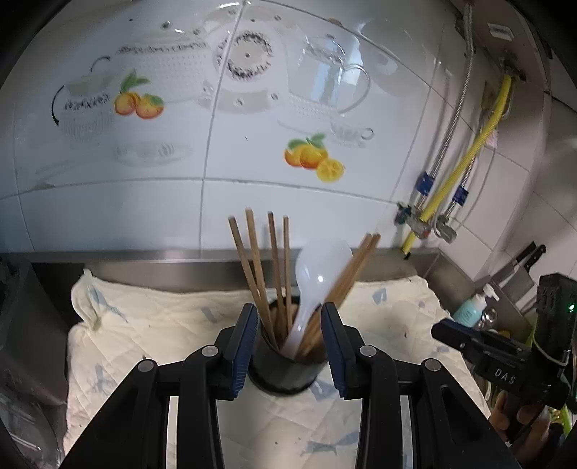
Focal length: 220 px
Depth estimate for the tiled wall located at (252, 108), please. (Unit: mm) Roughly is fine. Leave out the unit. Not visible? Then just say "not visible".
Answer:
219
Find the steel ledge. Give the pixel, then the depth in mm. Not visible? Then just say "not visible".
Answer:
(162, 265), 276mm
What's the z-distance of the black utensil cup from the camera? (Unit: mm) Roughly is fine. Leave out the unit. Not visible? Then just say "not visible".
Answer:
226
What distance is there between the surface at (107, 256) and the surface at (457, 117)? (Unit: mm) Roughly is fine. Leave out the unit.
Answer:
611
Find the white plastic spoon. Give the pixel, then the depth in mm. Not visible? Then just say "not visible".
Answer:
(317, 274), 279mm
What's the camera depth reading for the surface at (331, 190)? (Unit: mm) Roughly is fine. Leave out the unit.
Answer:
332
